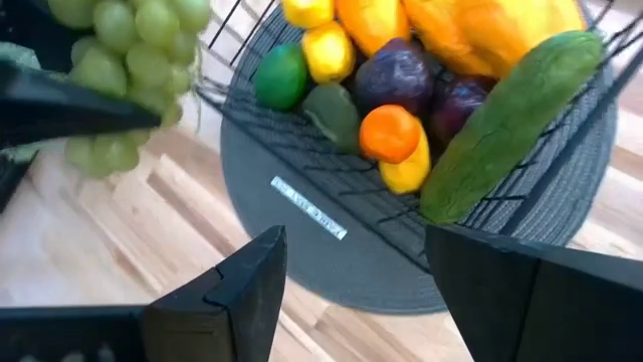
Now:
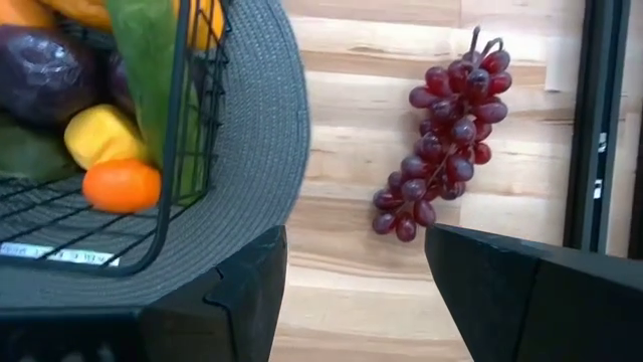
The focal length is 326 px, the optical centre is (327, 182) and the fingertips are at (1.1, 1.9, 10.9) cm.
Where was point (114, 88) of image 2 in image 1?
[437, 113]
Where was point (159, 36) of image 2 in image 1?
[555, 100]
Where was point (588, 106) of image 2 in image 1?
out of view
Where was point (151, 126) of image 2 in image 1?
[465, 162]
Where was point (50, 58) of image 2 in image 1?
[413, 72]
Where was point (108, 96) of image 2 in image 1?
[426, 116]
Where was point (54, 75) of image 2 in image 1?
[407, 85]
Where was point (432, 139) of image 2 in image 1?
out of view
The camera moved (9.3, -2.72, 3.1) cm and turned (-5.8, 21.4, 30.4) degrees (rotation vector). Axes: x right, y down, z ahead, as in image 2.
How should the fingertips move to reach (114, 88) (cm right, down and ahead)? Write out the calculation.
Match in image 1: (437, 113)
Lens distortion: small
Corrected for the turn = (437, 113) rotated by (5.8, -21.4, -30.4) degrees = (260, 66)
Disparity in x = 260 - 114 = 146 px
Pixels from centre = 260 - 327 = -67 px
Depth = (focal length * move right - pixels from centre * move ahead) / disparity = (326 * 9.3 - (-67) * 3.1) / 146 = (3031.8 - (-207.7)) / 146 = 3239.5 / 146 = 22.2 cm
Right of the camera ~ -14.8 cm
Down from the camera ~ -6.4 cm
From the fingertips = (right, down, depth) - fingertips = (-14.8, -6.4, 22.2) - (1.1, 1.9, 10.9) = (-15.9, -8.3, 11.3) cm
Between the fingers? no
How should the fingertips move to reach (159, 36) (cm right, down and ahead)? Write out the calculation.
Match in image 1: (555, 100)
Lens distortion: small
Corrected for the turn = (555, 100) rotated by (5.8, -21.4, -30.4) degrees = (346, 13)
Disparity in x = 346 - 159 = 187 px
Pixels from centre = 346 - 327 = 19 px
Depth = (focal length * move right - pixels from centre * move ahead) / disparity = (326 * 9.3 - 19 * 3.1) / 187 = (3031.8 - 58.9) / 187 = 2972.9 / 187 = 15.9 cm
Right of the camera = (x - centre x) * depth / focal length = (159 - 327) * 15.9 / 326 = -8.2 cm
Down from the camera = (y - centre y) * depth / focal length = (36 - 182) * 15.9 / 326 = -7.1 cm
From the fingertips = (right, down, depth) - fingertips = (-8.2, -7.1, 15.9) - (1.1, 1.9, 10.9) = (-9.3, -9.0, 5.0) cm
Between the fingers? no
